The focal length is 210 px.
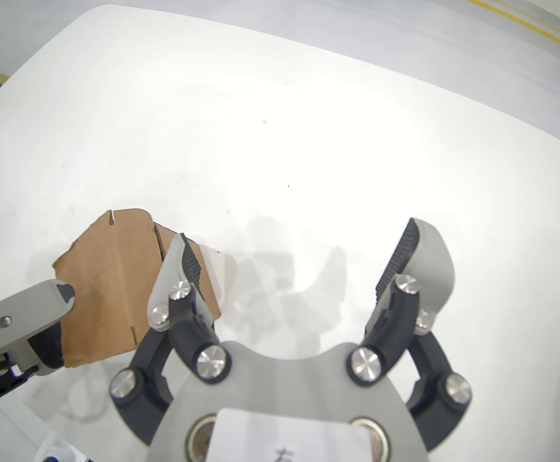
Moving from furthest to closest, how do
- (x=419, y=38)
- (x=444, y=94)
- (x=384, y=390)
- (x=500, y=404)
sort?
(x=419, y=38)
(x=444, y=94)
(x=500, y=404)
(x=384, y=390)

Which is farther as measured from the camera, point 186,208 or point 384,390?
point 186,208

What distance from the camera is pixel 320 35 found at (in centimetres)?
136.9

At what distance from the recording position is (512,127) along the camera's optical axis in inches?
11.22

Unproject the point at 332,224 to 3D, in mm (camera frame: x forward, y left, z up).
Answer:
(237, -54, -2)

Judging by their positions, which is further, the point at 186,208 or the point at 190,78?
the point at 190,78

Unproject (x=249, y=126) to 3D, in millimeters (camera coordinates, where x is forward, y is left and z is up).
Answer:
(281, 48, 129)

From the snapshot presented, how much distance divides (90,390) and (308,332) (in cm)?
22.0

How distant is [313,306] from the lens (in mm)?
209

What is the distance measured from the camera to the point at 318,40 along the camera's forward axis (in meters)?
1.353

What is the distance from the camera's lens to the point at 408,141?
0.902 ft

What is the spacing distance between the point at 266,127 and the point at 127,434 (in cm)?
36.2

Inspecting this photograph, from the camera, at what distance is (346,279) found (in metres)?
0.218

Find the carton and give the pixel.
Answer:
(109, 279)

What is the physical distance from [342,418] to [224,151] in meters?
0.276

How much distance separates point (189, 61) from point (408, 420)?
0.452 meters

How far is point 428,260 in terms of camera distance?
0.241 ft

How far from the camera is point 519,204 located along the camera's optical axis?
24.6 centimetres
